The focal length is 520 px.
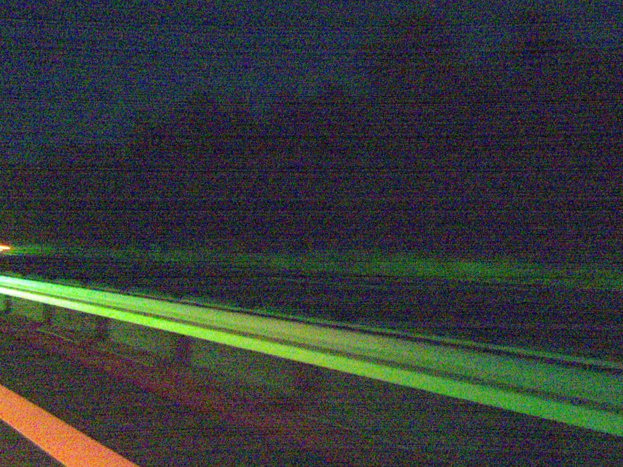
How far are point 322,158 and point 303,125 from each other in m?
8.14

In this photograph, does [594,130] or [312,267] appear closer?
[594,130]

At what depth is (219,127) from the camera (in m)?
52.8

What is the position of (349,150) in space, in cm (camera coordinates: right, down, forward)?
(271, -567, 3642)

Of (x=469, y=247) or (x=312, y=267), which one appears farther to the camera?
(x=312, y=267)

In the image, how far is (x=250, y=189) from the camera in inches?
1609

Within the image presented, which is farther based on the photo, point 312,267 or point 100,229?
point 100,229

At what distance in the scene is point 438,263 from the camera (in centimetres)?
2794

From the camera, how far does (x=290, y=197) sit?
136 feet

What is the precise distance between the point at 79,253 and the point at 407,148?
37570mm

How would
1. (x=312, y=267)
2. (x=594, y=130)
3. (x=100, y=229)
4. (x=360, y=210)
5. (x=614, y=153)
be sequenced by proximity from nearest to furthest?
(x=614, y=153) → (x=594, y=130) → (x=312, y=267) → (x=360, y=210) → (x=100, y=229)

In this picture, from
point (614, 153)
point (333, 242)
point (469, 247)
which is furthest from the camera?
point (333, 242)

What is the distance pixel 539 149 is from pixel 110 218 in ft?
157

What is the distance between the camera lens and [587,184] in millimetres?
24453

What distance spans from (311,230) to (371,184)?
7.53 m

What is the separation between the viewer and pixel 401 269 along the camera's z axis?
2624 centimetres

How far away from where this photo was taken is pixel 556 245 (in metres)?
25.0

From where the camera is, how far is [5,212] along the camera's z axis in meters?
79.6

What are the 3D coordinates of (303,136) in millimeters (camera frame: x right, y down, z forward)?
(-675, -8487, 46964)

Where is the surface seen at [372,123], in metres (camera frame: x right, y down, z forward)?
(3.86, -6.74, 32.72)

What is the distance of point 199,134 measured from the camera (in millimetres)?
52348

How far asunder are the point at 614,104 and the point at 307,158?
77.3 ft

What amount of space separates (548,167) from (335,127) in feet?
61.2
